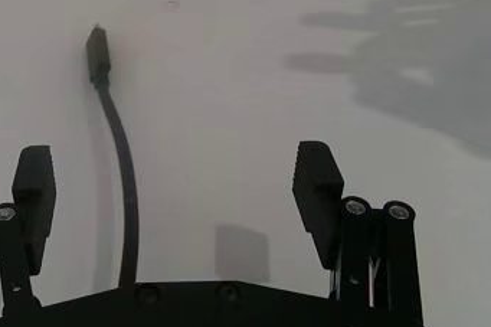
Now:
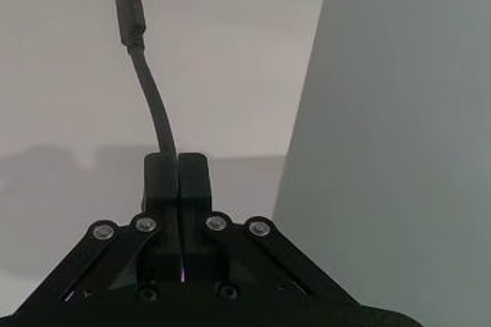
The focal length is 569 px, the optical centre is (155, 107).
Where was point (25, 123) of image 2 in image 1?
[291, 6]
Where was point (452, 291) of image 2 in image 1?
out of view
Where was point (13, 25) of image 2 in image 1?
out of view
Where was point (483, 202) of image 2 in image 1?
out of view
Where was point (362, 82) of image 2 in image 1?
out of view
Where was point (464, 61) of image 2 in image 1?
out of view
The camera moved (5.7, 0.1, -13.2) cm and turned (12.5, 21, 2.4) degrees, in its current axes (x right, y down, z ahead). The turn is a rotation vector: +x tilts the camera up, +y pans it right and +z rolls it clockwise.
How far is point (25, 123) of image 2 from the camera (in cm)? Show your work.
Match in image 1: (291, 6)
Lens distortion: small
With the camera's turn undone = (291, 6) rotated by (-12.5, -21, -2.4) degrees = (77, 132)
Parallax in x = 77 - 25 = 52 px
Pixels from centre = 77 - 155 = -78 px
Depth = (focal length · move right - pixels from centre · move ahead) / parallax = (569 · 5.7 - (-78) · (-13.2)) / 52 = (3243.3 - 1029.6) / 52 = 2213.7 / 52 = 42.6 cm
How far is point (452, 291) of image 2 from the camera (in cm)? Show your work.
Match in image 1: out of view, so can't triangulate
Depth ≈ 104.0 cm
